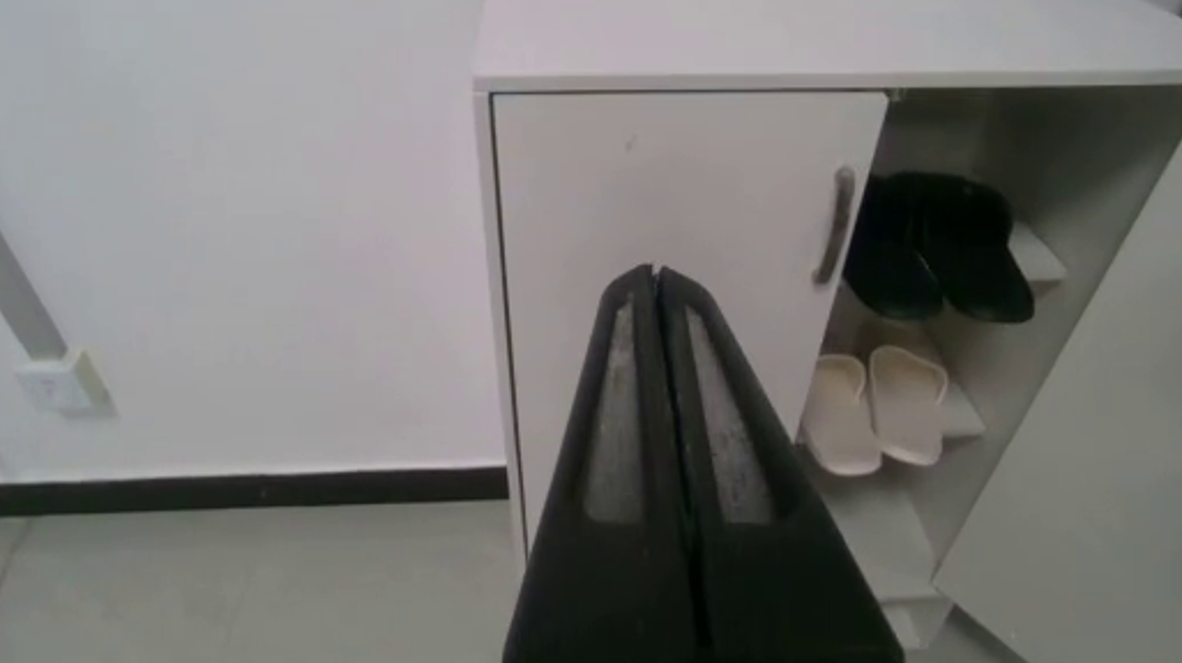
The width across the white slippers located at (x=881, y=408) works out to seventy-three millimetres.
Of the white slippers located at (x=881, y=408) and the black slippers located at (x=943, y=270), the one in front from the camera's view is the black slippers.
